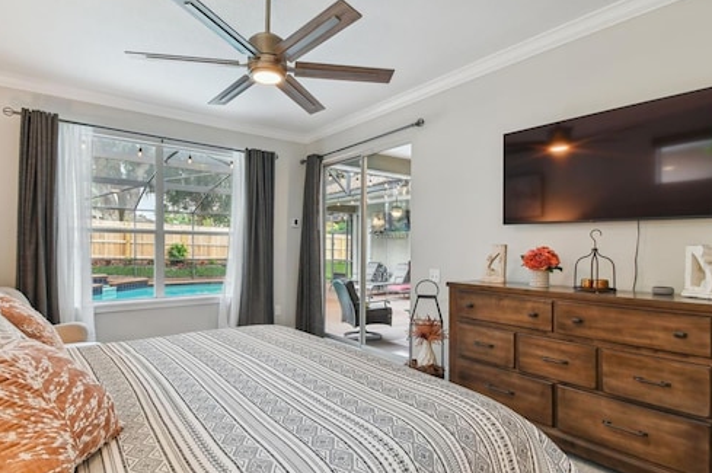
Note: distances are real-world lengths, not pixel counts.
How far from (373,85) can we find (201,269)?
2.80 meters

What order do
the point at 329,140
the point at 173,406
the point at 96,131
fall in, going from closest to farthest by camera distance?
the point at 173,406 → the point at 96,131 → the point at 329,140

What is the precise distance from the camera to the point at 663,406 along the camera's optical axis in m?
2.07

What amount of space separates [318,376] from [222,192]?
3.62m

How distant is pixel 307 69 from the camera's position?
86.8 inches

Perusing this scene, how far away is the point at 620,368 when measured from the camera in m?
2.19

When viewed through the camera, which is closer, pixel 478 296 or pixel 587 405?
pixel 587 405

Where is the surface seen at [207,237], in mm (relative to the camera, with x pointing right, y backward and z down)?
(-1757, -4688, 20)

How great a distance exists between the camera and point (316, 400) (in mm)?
1439

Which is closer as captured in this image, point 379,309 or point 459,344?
point 459,344

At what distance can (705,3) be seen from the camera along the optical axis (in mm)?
2378

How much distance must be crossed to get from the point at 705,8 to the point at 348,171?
3298 millimetres

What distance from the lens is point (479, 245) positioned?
3.40 meters

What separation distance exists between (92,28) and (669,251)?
153 inches

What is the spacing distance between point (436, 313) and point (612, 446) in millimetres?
1669

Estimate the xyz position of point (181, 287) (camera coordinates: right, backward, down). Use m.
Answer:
(-2.00, -4.52, 0.58)

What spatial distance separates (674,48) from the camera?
2.47 metres

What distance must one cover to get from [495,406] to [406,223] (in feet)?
9.59

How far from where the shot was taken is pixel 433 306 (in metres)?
3.72

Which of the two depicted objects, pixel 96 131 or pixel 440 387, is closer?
pixel 440 387

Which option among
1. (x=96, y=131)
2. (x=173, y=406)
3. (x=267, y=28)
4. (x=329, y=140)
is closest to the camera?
(x=173, y=406)

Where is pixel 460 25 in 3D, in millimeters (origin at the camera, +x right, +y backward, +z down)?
(684, -2784, -1397)

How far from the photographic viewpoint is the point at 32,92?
3514 millimetres
